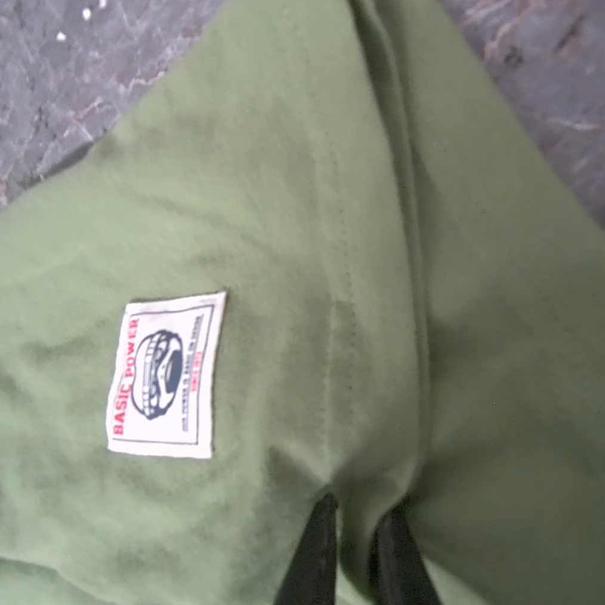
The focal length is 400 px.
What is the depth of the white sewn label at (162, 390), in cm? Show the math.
True span: about 4.4 cm
Opposite edges: (157, 456), (170, 300)
Span in the image = sqrt((170 - 157)^2 + (456 - 300)^2) = 157 px
Depth = focal length * true span / span in the image = 400 * 4.4 / 157 = 11.2 cm
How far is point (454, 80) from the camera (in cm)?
8.9
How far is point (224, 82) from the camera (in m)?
0.105
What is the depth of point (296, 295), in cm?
10.3
